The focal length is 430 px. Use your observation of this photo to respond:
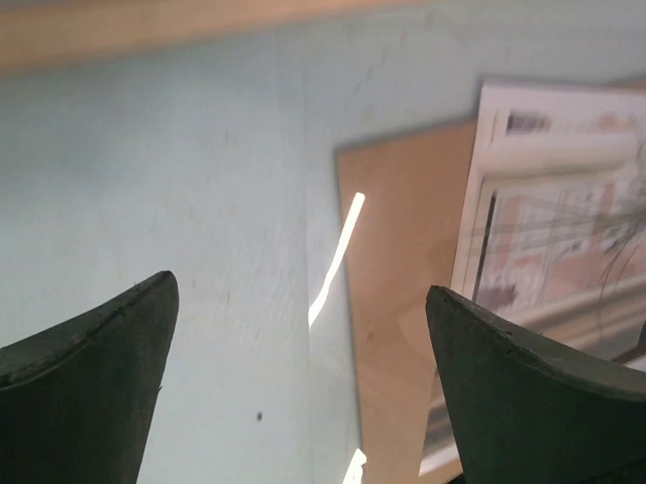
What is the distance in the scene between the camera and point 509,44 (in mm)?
259

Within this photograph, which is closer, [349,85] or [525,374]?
[525,374]

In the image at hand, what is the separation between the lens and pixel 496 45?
25.4cm

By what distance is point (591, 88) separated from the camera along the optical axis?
31.2cm

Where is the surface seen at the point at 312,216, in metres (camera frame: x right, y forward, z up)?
(-0.006, 0.224, 0.013)

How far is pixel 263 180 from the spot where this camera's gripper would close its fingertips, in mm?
76

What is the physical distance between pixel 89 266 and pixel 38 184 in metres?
0.038

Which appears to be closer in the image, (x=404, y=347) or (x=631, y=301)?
(x=404, y=347)

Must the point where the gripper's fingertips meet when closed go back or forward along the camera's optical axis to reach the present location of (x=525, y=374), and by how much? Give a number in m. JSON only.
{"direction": "back", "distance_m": 0.065}

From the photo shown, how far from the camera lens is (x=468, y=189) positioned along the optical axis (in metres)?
0.276

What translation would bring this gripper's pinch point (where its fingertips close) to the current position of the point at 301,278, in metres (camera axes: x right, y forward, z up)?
(-0.004, 0.084, -0.001)

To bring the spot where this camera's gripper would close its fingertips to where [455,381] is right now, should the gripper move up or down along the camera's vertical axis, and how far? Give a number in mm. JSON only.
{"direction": "down", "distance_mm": 21}

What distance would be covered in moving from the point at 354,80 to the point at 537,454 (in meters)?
0.180

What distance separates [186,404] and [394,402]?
15.0 cm

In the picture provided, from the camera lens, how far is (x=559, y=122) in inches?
11.85

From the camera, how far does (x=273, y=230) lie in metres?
0.216

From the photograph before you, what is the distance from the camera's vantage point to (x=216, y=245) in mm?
203

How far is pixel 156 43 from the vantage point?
14.9cm

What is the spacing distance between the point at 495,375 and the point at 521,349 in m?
0.010

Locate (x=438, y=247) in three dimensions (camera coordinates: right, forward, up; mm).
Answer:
(73, 278, -4)

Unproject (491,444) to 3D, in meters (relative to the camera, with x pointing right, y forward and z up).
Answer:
(0.038, 0.099, -0.046)

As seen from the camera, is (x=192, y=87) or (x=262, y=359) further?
(x=262, y=359)

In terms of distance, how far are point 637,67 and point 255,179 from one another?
1.029ft

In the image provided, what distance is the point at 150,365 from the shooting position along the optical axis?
4.84 inches

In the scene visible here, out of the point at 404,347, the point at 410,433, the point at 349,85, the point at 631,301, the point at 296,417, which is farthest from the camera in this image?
the point at 631,301

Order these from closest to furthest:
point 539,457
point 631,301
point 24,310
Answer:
point 539,457, point 24,310, point 631,301

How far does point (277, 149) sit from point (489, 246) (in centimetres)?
17.5
